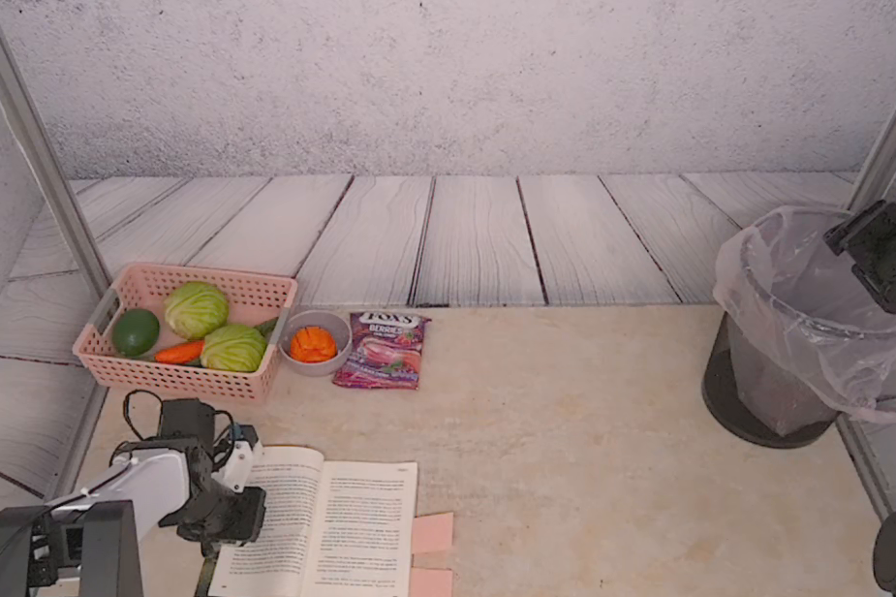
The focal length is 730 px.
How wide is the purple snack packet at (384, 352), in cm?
12.4
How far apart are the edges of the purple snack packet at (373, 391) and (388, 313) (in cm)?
13.5
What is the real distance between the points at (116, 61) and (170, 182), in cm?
18.5
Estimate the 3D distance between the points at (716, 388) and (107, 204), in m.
0.966
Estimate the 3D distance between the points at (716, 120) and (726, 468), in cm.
48.7
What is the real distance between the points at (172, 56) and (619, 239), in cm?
70.2
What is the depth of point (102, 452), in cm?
106.3
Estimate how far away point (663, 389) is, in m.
1.126
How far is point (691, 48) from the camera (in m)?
0.939
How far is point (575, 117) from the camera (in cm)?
101.1
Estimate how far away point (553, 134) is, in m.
1.026
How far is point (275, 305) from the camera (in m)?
1.208
